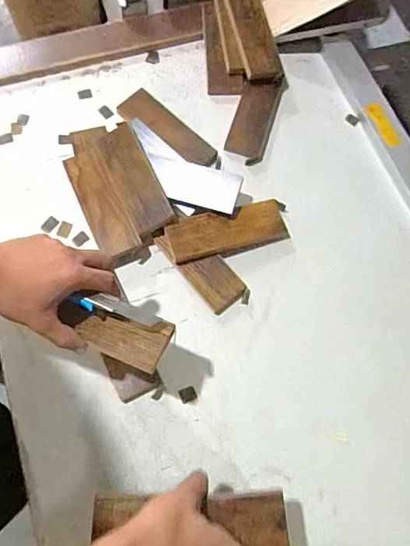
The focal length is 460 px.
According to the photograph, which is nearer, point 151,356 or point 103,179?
point 151,356

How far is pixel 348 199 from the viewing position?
2.449 feet

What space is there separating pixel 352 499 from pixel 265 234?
36.2 cm

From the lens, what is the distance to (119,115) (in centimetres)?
75.1

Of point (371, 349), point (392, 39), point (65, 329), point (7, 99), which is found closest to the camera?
point (65, 329)

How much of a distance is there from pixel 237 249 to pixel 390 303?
231 millimetres

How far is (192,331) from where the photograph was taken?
650 millimetres

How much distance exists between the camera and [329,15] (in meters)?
0.78

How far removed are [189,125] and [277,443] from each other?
0.51m

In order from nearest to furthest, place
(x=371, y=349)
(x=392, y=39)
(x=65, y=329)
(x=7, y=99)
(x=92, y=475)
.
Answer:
1. (x=65, y=329)
2. (x=92, y=475)
3. (x=371, y=349)
4. (x=7, y=99)
5. (x=392, y=39)

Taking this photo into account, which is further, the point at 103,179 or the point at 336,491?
the point at 103,179

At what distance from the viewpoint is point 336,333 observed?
661mm

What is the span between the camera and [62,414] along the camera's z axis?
615 mm

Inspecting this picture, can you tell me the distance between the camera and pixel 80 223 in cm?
69.4

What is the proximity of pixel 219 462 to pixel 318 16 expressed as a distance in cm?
72.3

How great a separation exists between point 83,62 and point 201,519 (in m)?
0.71

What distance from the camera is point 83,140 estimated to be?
717mm

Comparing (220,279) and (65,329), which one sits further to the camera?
(220,279)

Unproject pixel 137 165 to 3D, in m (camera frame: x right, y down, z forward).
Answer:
(-0.100, -0.160, 0.682)

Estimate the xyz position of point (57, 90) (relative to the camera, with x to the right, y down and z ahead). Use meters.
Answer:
(-0.252, -0.311, 0.771)

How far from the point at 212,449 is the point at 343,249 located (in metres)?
0.34

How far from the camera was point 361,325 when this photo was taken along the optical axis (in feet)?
2.18

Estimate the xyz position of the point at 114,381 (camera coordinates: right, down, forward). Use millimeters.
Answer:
(-120, 143, 616)
